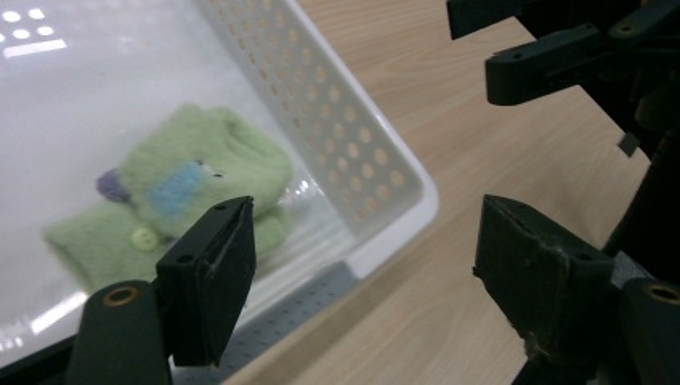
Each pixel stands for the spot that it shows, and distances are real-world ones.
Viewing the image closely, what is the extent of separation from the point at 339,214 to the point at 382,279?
5.3 cm

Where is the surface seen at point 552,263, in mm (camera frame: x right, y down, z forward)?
(41, 14, 67)

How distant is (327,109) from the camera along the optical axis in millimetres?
210

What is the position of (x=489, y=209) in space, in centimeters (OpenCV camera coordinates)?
(3.9, 0.4, 9.1)

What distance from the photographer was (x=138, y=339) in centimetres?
5.4

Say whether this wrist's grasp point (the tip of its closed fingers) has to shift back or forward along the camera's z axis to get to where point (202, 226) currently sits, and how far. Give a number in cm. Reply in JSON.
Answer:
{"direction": "back", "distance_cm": 3.2}

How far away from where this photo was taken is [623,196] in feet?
1.238

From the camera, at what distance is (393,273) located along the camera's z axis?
0.241 m

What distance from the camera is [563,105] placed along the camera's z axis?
1.389 feet

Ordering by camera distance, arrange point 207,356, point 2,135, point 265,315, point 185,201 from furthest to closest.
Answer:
1. point 2,135
2. point 185,201
3. point 265,315
4. point 207,356

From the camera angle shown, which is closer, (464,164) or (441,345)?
(441,345)

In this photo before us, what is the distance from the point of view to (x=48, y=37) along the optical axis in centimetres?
22.7

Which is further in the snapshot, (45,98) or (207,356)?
(45,98)

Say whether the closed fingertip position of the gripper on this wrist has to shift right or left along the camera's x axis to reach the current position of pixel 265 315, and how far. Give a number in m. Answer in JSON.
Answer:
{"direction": "left", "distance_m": 0.035}

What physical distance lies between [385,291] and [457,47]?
303mm

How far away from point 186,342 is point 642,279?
0.286 ft

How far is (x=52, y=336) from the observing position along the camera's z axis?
6.38 inches

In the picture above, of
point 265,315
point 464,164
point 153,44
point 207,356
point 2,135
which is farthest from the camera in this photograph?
point 464,164

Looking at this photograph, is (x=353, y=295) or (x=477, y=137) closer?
(x=353, y=295)

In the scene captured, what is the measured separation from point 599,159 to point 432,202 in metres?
0.341

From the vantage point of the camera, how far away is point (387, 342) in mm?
218

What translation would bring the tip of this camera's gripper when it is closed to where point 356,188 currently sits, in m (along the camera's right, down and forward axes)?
(0.001, -0.010, 0.103)

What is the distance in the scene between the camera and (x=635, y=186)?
394 millimetres

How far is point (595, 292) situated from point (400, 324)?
176 mm

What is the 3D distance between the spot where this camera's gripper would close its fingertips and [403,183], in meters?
0.075

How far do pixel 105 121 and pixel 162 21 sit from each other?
101 millimetres

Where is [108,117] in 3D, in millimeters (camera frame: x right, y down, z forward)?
(-147, -48, 219)
